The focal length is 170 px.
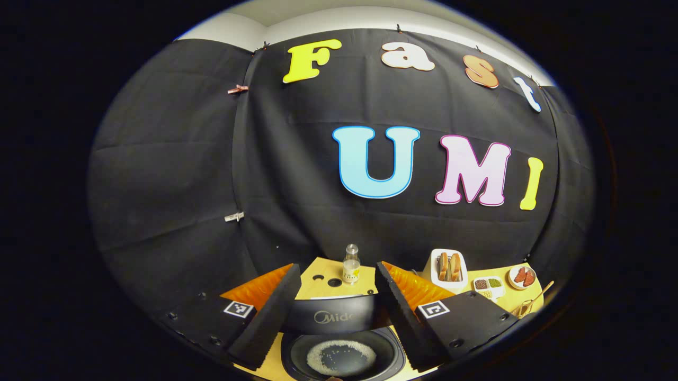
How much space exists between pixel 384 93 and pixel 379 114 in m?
0.109

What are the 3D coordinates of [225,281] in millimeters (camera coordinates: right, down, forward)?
(-588, 511, 605)

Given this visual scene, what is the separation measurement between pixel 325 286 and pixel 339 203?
386 millimetres

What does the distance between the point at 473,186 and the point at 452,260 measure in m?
0.342

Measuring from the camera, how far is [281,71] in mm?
605

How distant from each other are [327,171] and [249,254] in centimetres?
68.5

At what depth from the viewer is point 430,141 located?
54.0cm

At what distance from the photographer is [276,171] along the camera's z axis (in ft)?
2.357

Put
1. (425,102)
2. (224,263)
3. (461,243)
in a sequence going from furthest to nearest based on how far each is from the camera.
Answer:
(224,263), (461,243), (425,102)

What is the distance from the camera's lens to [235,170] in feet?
2.320

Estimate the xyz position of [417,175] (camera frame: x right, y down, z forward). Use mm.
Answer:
(290, -75, 582)

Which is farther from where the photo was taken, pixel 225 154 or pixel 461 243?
pixel 225 154

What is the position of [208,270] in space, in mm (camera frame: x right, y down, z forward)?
(-613, 410, 530)

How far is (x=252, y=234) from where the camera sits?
2.559ft

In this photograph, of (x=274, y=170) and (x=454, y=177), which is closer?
(x=454, y=177)

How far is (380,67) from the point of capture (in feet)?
1.661

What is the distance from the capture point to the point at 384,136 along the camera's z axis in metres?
0.588

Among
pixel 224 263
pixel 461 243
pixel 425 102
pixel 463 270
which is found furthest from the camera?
pixel 224 263

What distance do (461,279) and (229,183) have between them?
1.006m

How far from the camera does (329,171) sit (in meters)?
0.684

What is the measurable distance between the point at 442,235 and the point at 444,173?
288 mm

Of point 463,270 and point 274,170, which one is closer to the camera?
point 463,270

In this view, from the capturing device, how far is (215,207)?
0.614 meters
